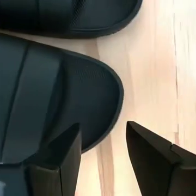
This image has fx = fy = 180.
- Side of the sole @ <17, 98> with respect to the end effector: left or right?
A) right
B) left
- B) left
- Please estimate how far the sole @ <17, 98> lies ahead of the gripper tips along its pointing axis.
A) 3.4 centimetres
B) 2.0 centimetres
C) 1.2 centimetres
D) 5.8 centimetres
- A) 3.4 centimetres
